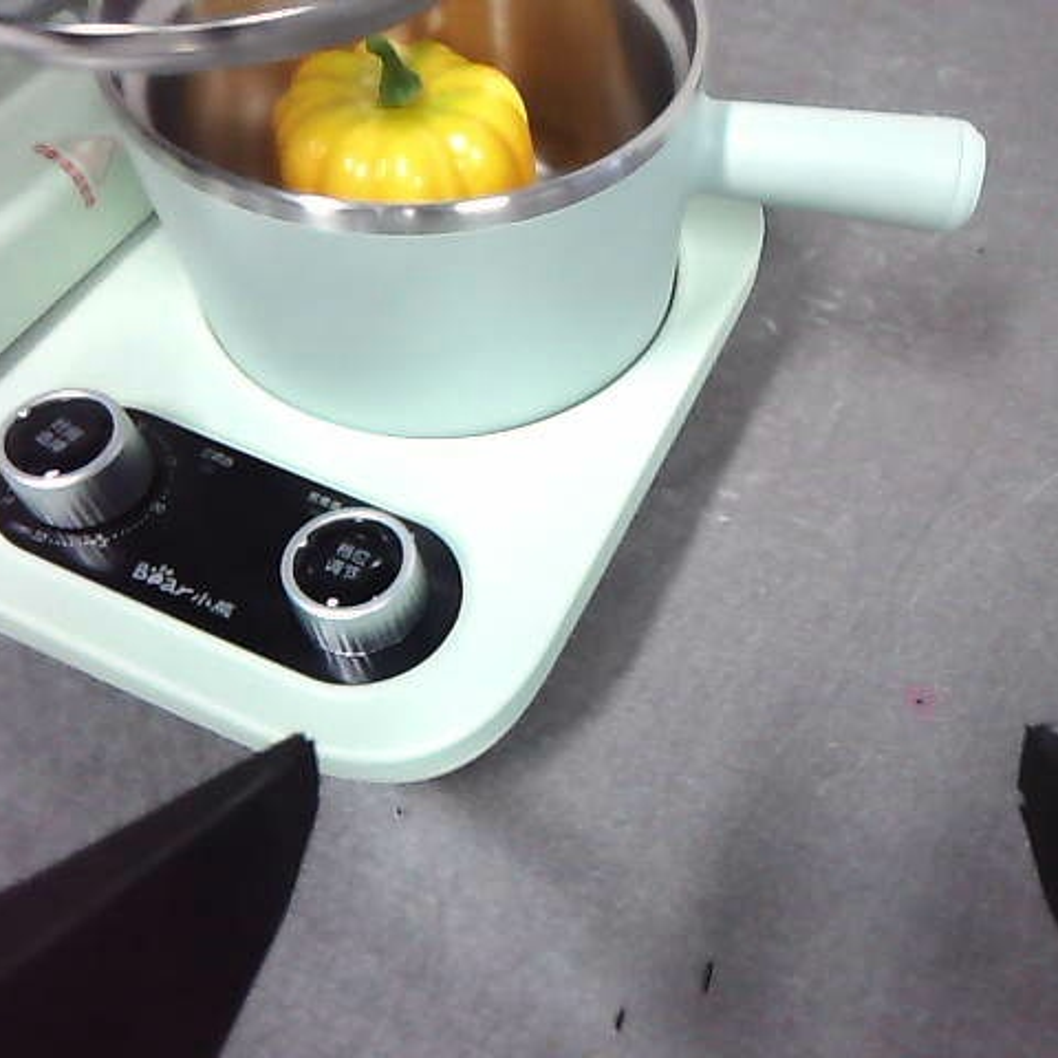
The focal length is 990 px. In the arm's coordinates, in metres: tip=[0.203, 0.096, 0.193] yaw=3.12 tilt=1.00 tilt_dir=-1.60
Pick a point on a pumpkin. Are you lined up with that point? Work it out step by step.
Pumpkin: pixel (404, 124)
Spot straight below the gripper: (657, 1030)
Error right in the picture ≈ -0.078 m
Error up in the picture ≈ 0.215 m
Picture right, in the arm's axes = (cos(yaw), sin(yaw)) = (cos(3.12), sin(3.12)) = (-1.000, 0.022)
Picture up, in the arm's axes = (-sin(yaw), cos(yaw)) = (-0.022, -1.000)
Move = error right × picture right + error up × picture up = -0.078 × (-1.000, 0.022) + 0.215 × (-0.022, -1.000) = (0.073, -0.217) m
Goal = tip + move = (0.203, 0.096) + (0.073, -0.217) = (0.276, -0.121) m
Distance to move = √(0.073² + (-0.217)²) = 0.229 m
Lined up (within 0.02 m)? 0.229 ≥ 0.02, so no
